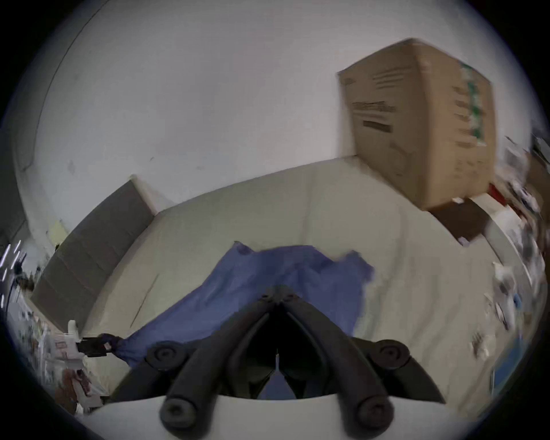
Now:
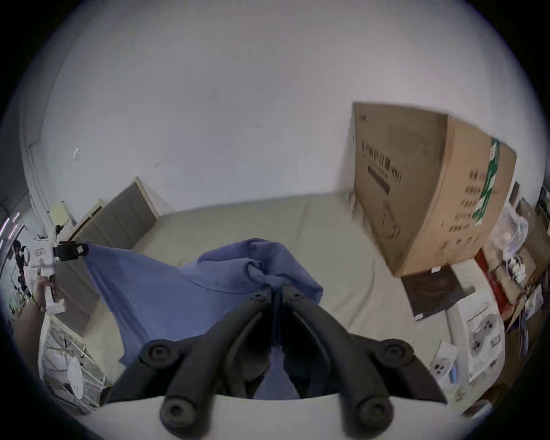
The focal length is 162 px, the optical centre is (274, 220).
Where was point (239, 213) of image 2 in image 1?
[241, 190]
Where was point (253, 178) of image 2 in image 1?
[252, 155]
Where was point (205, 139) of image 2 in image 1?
[200, 121]
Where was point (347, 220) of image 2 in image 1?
[356, 175]
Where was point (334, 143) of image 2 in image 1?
[328, 110]
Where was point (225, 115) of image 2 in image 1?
[218, 96]
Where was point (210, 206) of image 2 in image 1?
[209, 192]
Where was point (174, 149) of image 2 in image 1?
[169, 137]
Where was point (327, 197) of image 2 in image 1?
[330, 163]
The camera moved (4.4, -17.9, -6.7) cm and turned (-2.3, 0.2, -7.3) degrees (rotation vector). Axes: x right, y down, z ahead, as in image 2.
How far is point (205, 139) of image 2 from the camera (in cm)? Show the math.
Same point in image 1: (200, 121)
Lens distortion: too large to triangulate
Estimated depth ~ 79.8 cm
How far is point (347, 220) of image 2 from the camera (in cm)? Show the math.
Same point in image 1: (356, 175)
Lens distortion: too large to triangulate
Estimated depth ~ 70.3 cm
